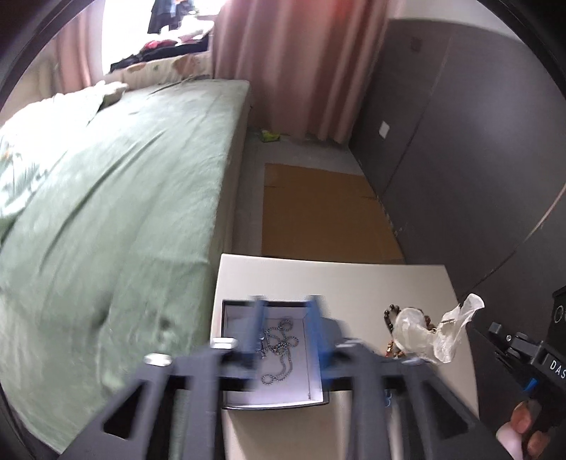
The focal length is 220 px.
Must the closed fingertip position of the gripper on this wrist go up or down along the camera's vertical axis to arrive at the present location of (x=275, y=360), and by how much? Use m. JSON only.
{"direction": "down", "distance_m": 0.101}

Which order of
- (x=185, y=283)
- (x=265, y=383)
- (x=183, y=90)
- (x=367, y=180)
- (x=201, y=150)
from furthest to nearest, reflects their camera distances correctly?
(x=367, y=180)
(x=183, y=90)
(x=201, y=150)
(x=185, y=283)
(x=265, y=383)

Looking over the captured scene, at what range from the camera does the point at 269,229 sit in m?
0.942

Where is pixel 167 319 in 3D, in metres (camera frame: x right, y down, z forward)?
(-0.151, 0.095, 0.241)

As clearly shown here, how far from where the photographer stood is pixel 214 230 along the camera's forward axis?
1.200 ft

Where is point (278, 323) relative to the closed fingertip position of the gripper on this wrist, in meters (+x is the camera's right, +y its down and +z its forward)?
(-0.007, 0.062, 0.132)

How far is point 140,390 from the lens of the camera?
0.049 metres

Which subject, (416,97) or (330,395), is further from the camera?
(416,97)

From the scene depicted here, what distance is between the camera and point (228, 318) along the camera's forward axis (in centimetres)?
21.9

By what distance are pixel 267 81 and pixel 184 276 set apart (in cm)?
137.9

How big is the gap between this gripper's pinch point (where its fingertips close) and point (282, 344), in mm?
145

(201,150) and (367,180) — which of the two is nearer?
(201,150)

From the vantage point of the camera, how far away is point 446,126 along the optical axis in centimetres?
61.5

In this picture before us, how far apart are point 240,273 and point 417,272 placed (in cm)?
31.4

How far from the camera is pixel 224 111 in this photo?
2.270ft

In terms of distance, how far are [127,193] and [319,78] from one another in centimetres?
131.4

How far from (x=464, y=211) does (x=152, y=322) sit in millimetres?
929

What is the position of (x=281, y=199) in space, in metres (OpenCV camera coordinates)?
(-0.016, -0.234, 1.075)

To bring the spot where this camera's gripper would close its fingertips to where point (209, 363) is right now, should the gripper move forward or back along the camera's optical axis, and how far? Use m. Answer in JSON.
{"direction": "back", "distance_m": 0.064}

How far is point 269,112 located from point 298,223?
2.915ft

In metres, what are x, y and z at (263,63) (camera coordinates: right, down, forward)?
(-0.133, -1.158, 1.014)

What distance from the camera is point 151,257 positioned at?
0.290m

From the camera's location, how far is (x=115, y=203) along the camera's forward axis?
1.129 ft

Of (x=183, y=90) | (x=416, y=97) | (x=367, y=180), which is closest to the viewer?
(x=416, y=97)

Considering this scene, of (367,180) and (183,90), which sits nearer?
(183,90)

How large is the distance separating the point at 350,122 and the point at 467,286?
1.324 m

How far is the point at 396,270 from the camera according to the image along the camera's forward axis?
0.348 metres
